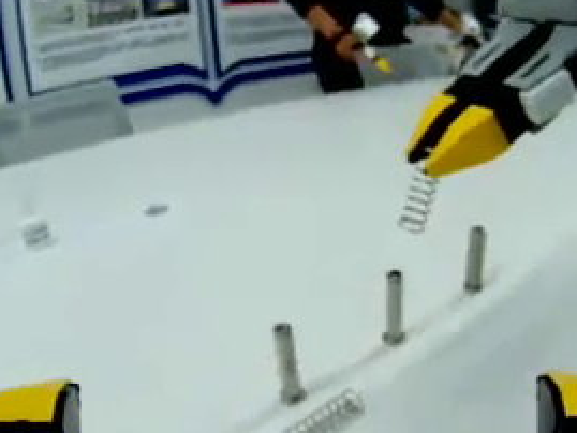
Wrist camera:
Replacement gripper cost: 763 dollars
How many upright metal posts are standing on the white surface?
There are three upright metal posts.
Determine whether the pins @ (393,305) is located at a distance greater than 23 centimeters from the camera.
Yep
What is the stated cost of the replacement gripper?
The stated cost is 763 dollars.
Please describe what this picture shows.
A yellow and black gripper holds a coiled spring above a white table with upright metal posts and another spring, while a person is partly visible in the background.
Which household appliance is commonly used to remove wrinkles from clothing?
An iron
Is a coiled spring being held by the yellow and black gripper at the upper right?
Yes, the gripper is holding a coiled spring.
